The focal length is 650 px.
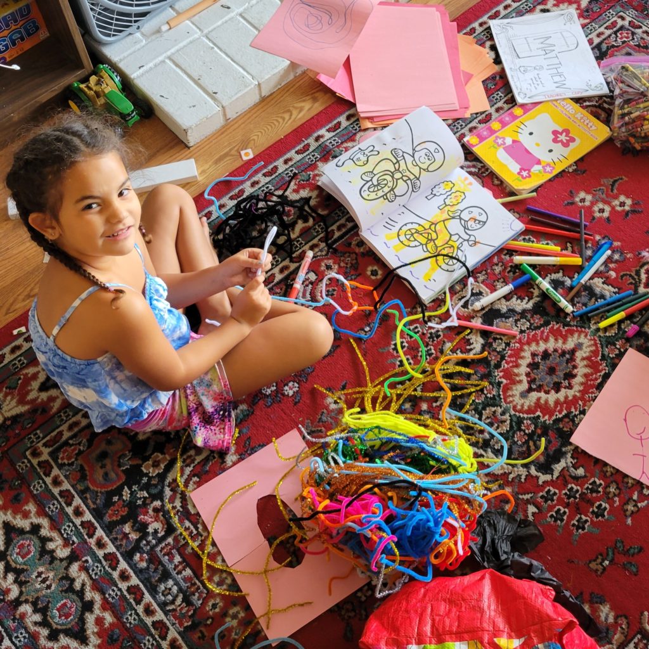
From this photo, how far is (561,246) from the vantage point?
1314 mm

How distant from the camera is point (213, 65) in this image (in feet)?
4.86

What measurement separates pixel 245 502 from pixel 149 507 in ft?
0.54

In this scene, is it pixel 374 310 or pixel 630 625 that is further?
pixel 374 310

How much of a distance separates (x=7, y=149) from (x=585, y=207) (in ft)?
4.17

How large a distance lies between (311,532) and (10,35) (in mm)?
1230

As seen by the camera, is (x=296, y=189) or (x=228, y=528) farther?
(x=296, y=189)

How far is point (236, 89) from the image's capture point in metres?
1.46

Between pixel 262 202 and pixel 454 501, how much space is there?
731mm

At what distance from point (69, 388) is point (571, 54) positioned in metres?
1.34

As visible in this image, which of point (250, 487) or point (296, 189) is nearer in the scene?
point (250, 487)

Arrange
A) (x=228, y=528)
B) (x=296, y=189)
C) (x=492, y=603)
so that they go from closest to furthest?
(x=492, y=603)
(x=228, y=528)
(x=296, y=189)

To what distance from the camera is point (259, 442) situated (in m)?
1.16

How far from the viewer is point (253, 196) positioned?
53.3 inches

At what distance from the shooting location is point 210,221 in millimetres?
1359

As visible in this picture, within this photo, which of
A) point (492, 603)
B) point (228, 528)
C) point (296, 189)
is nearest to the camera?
point (492, 603)

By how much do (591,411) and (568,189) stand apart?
491 mm

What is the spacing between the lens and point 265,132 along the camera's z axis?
147cm

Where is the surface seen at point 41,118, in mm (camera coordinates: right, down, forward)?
(-652, -476, 1495)

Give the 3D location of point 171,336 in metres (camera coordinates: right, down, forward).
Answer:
(-0.24, 0.02, 1.01)

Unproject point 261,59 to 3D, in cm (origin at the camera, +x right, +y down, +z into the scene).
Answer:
(-15, -61, 149)

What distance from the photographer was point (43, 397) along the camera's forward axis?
3.91 ft

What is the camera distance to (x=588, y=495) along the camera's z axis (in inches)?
43.5
